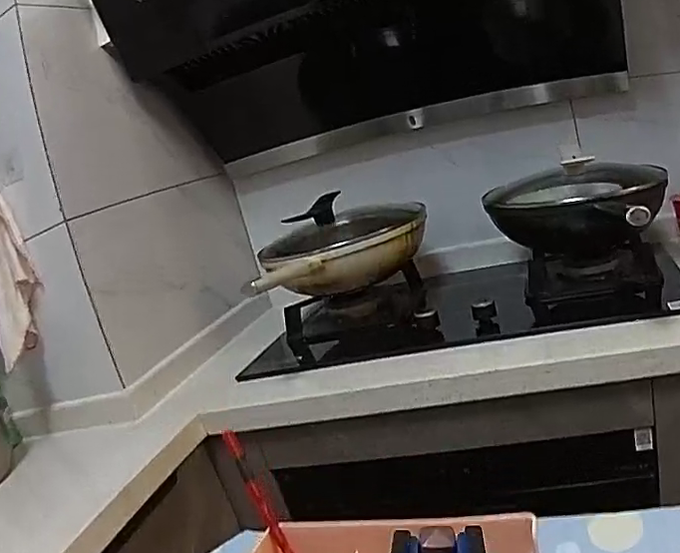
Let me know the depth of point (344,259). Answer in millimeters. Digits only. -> 1024
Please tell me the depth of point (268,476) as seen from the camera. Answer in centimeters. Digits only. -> 95.7
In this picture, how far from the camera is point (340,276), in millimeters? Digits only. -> 1043
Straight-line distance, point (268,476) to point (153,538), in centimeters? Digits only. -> 23.4
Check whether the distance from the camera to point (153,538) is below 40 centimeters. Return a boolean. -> false
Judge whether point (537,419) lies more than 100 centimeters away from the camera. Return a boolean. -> false
